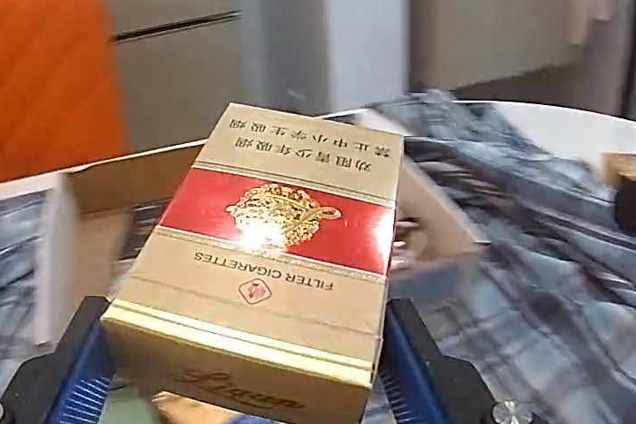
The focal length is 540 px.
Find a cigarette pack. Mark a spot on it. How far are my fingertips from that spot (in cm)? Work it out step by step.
Where the fingertips would meet: pixel (240, 309), depth ≈ 13.1 cm
Cigarette pack: pixel (262, 259), depth ≈ 11.6 cm
Forward = object depth − fingertip depth = 11.6 − 13.1 = -1.5 cm
Right of the fingertips ≈ 0.5 cm
Down from the fingertips ≈ -1.5 cm
Straight-line distance = √(forward² + right² + down²) = √((-1.5)² + 0.5² + (-1.5)²) = 2.2 cm
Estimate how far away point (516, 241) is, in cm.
32.6
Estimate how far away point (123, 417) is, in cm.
23.2
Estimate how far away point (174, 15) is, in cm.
108.1
